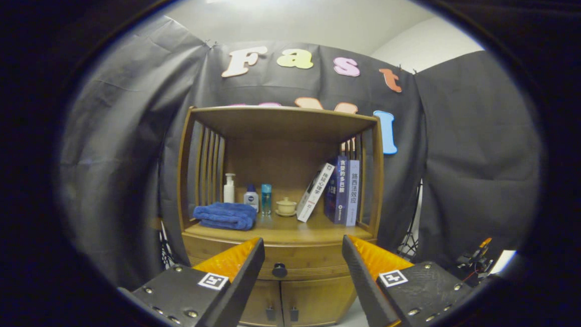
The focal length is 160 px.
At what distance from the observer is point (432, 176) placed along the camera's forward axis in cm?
80.0

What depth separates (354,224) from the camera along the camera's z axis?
0.480 m

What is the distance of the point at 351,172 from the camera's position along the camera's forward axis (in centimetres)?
50.6

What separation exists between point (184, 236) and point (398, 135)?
3.870 feet

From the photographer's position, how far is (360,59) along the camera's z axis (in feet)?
3.294

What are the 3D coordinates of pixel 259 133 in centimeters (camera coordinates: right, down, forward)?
(-12.6, -14.1, 65.1)

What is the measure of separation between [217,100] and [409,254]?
189.1cm

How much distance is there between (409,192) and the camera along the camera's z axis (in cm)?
83.3

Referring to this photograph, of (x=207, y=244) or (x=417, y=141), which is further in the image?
(x=417, y=141)

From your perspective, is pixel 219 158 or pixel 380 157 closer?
pixel 380 157

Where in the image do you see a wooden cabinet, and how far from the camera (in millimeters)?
(280,230), 453 millimeters

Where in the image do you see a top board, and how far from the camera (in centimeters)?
[285, 117], 47.6 centimeters

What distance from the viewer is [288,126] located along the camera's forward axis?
558mm

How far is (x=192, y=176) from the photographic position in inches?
28.36

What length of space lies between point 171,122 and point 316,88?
86.8 centimetres

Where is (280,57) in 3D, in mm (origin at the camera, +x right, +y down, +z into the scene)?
(-90, -868, 935)

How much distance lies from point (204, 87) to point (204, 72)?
0.147 m

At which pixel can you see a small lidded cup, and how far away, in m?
(286,207), 0.602 m

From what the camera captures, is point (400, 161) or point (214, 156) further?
point (400, 161)

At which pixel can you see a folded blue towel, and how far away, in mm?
(225, 216), 417 mm

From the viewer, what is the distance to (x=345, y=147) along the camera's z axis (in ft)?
2.189

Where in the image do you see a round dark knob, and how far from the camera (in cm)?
[279, 269], 29.7 cm
